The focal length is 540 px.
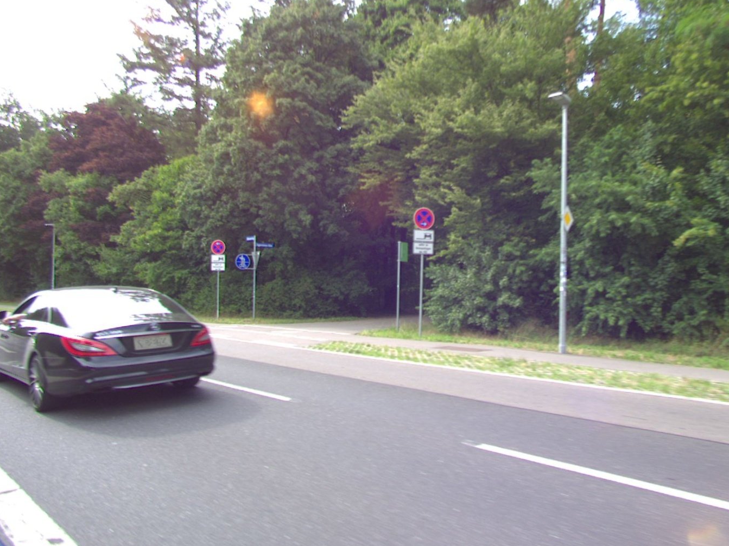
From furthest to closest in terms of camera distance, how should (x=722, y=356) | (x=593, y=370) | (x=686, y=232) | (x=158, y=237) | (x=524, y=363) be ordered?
(x=158, y=237) → (x=686, y=232) → (x=722, y=356) → (x=524, y=363) → (x=593, y=370)

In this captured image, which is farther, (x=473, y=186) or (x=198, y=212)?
(x=198, y=212)

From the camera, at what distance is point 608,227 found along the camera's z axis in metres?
11.9

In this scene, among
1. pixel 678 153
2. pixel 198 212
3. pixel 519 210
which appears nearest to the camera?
pixel 678 153

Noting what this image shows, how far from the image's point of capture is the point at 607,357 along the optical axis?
1083cm

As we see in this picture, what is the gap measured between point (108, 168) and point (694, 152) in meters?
32.8

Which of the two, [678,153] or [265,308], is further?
[265,308]

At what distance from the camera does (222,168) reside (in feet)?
82.2

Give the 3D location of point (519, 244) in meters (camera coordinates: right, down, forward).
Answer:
(4.76, -0.85, 16.24)

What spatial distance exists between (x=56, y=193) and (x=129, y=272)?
8685mm

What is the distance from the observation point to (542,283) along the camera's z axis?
49.1 ft

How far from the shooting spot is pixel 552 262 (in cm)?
1428

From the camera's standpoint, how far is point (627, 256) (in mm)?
12680

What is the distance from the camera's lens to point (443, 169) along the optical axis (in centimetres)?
1763

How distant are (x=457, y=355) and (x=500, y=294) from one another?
14.9 ft

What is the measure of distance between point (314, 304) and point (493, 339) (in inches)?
493

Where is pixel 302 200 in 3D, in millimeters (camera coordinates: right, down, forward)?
(-2715, -3157, 24612)

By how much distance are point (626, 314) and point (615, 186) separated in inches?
115

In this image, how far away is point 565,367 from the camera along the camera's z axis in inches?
356

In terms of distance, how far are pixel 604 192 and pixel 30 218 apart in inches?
1586

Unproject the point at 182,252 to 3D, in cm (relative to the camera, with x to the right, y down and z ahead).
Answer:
(-991, -111, 3092)

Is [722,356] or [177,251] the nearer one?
[722,356]

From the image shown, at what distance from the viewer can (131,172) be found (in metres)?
35.5
